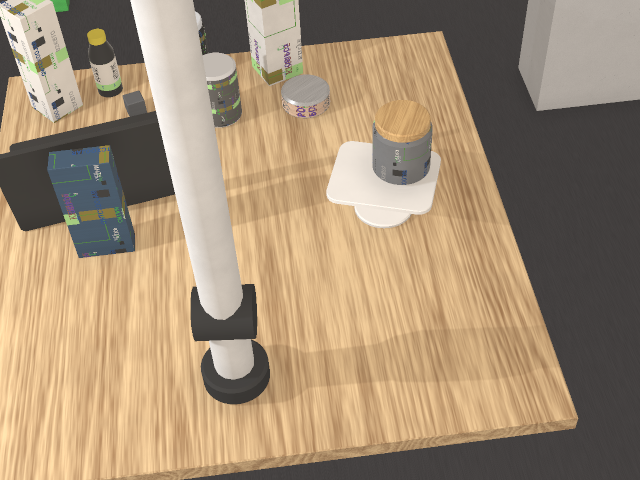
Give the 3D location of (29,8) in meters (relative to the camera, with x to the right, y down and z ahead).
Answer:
(-0.466, -0.372, 1.499)

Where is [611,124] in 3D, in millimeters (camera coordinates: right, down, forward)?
(837, -332, 2683)

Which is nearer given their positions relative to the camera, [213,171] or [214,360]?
[213,171]

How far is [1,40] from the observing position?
3.07m

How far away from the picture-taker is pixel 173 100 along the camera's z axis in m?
0.86

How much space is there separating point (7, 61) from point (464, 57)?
1.45m

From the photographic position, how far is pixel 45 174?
4.482ft

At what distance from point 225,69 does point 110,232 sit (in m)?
0.35

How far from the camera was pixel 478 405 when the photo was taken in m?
1.23

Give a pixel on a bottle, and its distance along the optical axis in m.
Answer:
(103, 64), 1.631 m

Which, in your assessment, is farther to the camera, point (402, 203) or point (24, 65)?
point (24, 65)

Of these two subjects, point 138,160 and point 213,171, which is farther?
point 138,160

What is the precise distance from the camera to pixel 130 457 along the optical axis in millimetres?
1200

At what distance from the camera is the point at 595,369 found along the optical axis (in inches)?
84.09

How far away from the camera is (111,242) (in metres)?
1.41

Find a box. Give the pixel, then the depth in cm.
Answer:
(92, 200), 134.3 cm

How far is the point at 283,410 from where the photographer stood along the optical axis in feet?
4.06

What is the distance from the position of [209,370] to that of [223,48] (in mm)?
1927

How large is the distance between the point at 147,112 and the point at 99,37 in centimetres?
15.1
